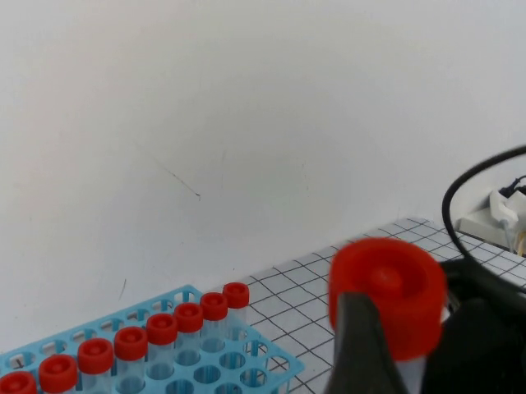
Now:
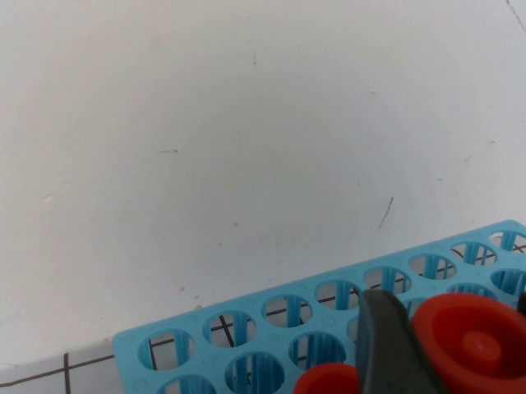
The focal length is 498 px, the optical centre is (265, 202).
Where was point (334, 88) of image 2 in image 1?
[78, 223]
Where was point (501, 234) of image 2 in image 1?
[181, 293]
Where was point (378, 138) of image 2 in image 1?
[109, 246]
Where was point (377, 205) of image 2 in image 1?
[115, 283]
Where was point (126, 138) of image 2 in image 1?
out of view
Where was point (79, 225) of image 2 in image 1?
out of view
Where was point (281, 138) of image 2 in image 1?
[47, 252]
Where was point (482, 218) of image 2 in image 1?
[186, 283]
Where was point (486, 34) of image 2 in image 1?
[164, 189]
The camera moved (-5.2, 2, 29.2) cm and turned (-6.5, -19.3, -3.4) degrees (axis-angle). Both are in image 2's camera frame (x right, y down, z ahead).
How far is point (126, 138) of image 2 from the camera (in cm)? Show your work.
In image 1: out of view, so can't triangulate
Depth by eye ≈ 26.8 cm
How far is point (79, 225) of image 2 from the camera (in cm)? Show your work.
In image 1: out of view, so can't triangulate
Depth by eye ≈ 28.3 cm
